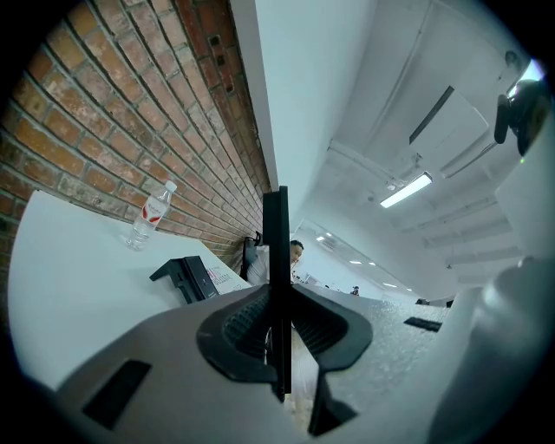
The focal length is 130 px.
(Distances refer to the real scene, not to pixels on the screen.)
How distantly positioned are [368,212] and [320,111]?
10.083 feet

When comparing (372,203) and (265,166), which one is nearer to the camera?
(265,166)

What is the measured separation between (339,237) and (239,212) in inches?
114.17

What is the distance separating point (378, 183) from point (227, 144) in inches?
96.14

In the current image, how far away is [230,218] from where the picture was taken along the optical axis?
0.98 m

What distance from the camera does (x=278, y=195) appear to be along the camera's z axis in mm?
107

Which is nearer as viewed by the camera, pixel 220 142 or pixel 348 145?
pixel 220 142

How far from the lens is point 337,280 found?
13.753 feet

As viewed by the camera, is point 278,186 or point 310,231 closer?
point 278,186

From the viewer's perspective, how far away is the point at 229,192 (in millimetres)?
800

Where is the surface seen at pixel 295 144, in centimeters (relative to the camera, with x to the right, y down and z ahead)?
(11.9, -55.5, 86.6)

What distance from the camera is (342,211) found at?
127.74 inches

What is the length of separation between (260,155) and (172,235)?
0.72m

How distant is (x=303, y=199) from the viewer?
8.951 ft

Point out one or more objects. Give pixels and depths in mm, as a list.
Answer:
- handset [275, 251]: 100 mm

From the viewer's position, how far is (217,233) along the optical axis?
0.94 m

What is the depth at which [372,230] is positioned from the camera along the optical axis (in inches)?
118.66

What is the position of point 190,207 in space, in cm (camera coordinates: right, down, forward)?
(-43.9, -6.6, 57.9)
